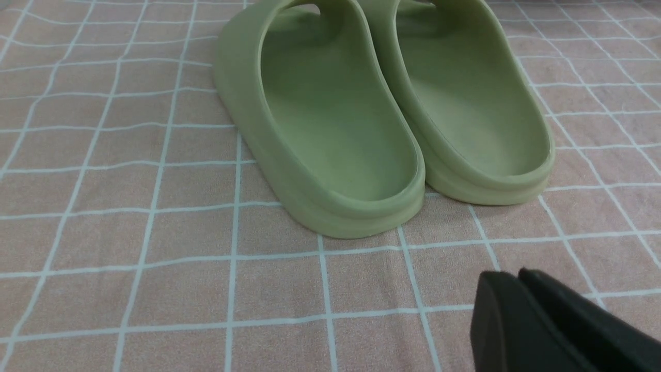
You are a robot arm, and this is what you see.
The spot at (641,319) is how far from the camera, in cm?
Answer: About 24.3 cm.
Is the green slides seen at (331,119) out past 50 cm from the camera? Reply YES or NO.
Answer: NO.
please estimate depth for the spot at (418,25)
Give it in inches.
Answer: About 16.7 in.
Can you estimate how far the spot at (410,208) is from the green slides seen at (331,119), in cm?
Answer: About 9.2 cm.
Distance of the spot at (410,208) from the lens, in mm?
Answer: About 269 mm.
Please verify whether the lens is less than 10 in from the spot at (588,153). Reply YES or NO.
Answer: NO.
